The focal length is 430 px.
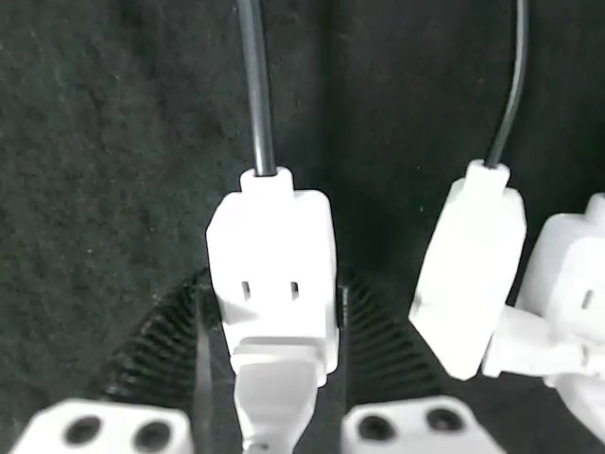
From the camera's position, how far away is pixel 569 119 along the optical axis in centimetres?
11.5

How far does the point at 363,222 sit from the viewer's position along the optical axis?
0.131 meters

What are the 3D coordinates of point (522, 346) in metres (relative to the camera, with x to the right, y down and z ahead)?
(0.061, 0.034, 0.116)

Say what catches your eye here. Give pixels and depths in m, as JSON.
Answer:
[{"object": "plug", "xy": [275, 392], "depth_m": 0.098}]

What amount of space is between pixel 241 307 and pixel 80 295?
0.072m

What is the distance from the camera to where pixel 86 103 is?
0.389 ft

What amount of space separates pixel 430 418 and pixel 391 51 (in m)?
0.084

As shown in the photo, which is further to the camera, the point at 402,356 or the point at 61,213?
the point at 61,213

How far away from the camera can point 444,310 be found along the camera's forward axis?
0.114 metres

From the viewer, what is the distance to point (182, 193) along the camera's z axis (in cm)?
12.9

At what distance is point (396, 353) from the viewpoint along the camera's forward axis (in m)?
0.096

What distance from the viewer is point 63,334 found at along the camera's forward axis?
0.158 m

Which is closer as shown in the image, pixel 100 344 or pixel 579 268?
pixel 579 268

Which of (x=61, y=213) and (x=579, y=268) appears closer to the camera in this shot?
(x=579, y=268)

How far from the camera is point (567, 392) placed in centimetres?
11.9

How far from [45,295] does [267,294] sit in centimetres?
9.0

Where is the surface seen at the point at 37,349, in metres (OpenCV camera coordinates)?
(-0.098, 0.048, 0.162)
